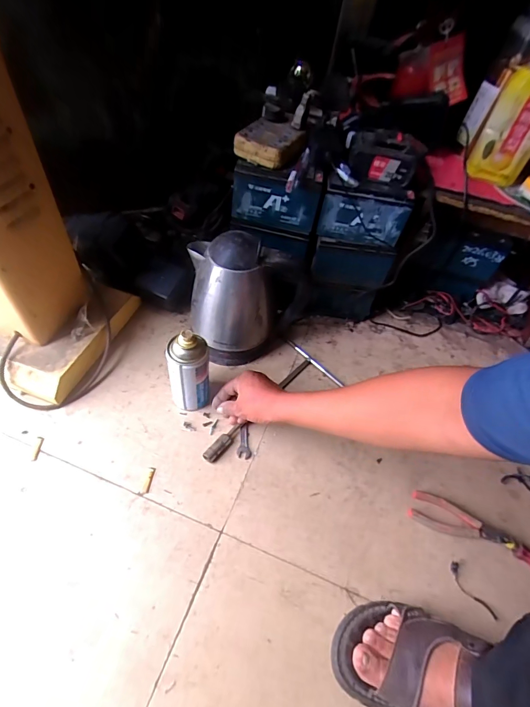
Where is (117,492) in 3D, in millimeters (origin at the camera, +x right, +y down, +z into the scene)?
(-227, 214, 578)

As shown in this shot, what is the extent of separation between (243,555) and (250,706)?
163 millimetres

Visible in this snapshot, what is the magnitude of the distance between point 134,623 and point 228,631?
0.403 feet

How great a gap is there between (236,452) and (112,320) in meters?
0.351

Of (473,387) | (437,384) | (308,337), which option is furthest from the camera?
(308,337)

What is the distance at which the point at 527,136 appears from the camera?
0.684 meters

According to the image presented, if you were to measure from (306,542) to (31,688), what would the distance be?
1.238ft

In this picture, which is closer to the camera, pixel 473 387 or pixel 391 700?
pixel 473 387

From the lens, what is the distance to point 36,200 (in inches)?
21.19

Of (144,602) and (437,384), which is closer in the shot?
(437,384)

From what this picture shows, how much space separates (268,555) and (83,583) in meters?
0.256

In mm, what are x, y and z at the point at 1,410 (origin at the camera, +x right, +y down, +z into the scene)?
(-445, 96, 635)

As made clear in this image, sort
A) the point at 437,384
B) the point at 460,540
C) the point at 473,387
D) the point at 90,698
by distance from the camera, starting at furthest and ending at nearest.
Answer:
the point at 460,540 > the point at 90,698 > the point at 437,384 > the point at 473,387

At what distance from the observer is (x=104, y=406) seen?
0.663 m

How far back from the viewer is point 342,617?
51.0 centimetres

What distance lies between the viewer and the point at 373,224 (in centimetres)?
68.2

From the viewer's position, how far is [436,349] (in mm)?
849

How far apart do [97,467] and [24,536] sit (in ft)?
0.414

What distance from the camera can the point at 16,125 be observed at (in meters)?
0.472

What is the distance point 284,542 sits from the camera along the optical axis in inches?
22.24

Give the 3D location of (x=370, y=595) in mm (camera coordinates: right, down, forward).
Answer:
(151, 345, 536)

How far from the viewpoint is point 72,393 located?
667 mm

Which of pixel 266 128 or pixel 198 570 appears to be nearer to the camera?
pixel 198 570
